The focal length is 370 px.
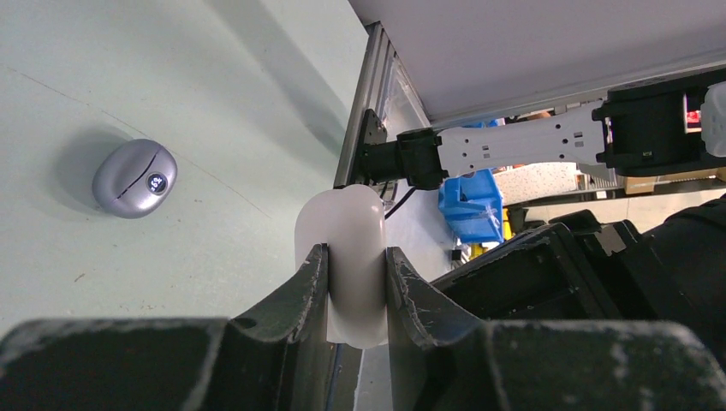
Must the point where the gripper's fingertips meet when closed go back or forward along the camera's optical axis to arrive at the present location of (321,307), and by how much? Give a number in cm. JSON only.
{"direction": "back", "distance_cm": 4.6}

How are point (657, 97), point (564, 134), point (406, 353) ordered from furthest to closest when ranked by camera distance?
point (564, 134)
point (657, 97)
point (406, 353)

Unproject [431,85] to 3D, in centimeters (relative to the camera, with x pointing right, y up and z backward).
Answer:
(15.4, 28.1, -85.7)

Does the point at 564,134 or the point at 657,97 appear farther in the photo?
the point at 564,134

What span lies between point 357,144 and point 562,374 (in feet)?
1.866

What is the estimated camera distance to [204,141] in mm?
350

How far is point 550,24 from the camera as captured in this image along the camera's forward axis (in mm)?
681

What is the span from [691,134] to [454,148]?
0.242 m

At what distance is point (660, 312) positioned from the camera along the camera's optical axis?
129mm

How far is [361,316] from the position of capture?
0.136 meters

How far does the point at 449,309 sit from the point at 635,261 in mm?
96

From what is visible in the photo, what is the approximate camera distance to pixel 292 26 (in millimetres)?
487

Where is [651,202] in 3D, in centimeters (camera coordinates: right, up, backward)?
(292.4, 3.4, -372.6)

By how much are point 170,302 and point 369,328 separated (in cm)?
23.5

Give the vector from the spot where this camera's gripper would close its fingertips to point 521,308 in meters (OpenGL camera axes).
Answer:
(0.070, -0.026, -0.011)

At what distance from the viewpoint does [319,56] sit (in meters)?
0.537

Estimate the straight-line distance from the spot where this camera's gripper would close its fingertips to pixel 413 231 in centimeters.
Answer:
61.9

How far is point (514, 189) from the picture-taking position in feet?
13.446

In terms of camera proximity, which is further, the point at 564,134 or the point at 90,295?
the point at 564,134

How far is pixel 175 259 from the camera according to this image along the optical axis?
12.30 inches

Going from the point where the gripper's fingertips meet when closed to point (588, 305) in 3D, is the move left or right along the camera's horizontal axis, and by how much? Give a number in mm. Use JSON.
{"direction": "right", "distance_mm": 90}

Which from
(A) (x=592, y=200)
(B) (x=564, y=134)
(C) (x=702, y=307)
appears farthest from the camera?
(A) (x=592, y=200)

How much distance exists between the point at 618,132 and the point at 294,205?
0.365 metres

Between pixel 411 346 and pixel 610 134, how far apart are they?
0.418 meters

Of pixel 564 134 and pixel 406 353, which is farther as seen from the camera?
pixel 564 134

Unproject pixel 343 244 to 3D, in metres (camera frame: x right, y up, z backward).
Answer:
(-0.008, -0.014, -0.137)

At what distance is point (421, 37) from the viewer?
2.450ft
